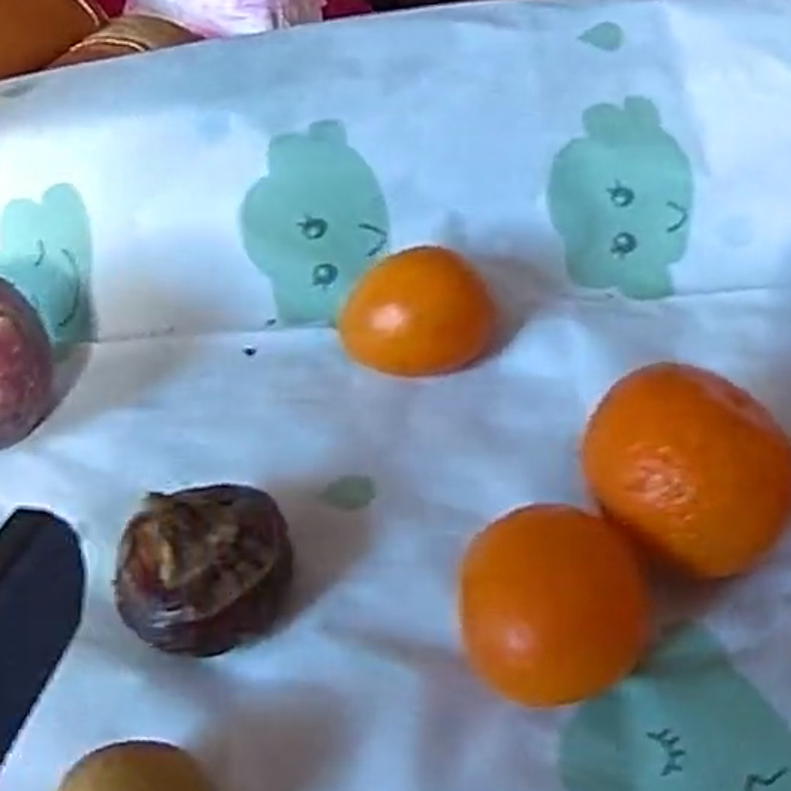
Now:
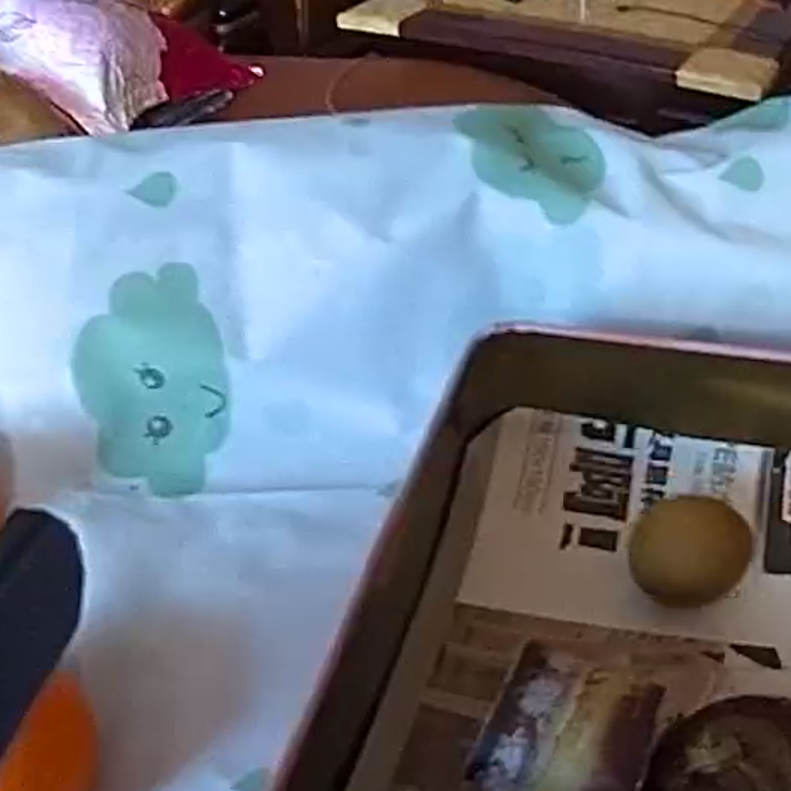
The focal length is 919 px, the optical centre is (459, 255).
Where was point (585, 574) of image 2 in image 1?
out of view
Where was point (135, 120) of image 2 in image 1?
hidden
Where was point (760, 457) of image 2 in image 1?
out of view
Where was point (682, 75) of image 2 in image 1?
out of view
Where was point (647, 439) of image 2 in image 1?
out of view
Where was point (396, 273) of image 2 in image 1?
out of view
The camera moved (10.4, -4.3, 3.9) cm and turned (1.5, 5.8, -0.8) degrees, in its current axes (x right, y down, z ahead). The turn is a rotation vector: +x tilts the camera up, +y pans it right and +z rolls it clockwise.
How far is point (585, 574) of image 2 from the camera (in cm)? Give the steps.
In image 1: out of view, so can't triangulate
Estimated depth ≈ 20.6 cm
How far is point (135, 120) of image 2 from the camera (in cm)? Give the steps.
In image 1: hidden, so can't triangulate
Estimated depth ≈ 124.0 cm
